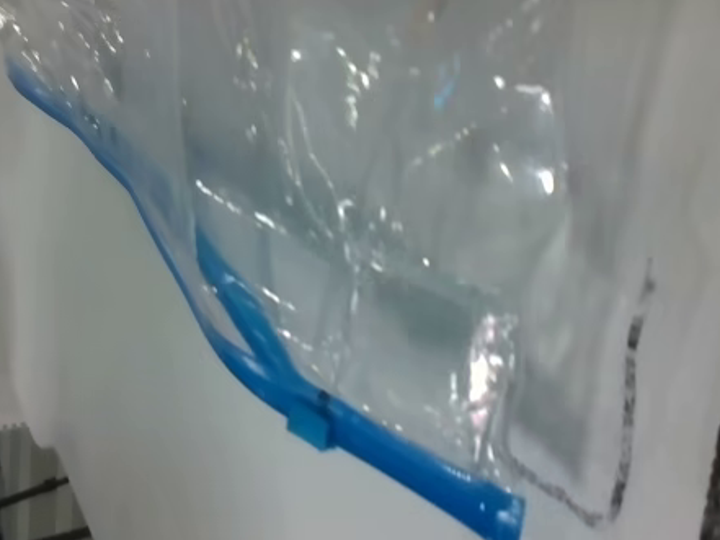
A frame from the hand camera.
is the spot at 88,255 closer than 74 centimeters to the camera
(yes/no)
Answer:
Yes
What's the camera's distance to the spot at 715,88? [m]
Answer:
0.141
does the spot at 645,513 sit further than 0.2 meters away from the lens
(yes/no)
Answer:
No
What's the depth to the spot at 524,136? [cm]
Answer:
17.7
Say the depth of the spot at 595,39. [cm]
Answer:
16.1
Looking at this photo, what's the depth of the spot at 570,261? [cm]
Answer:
16.8
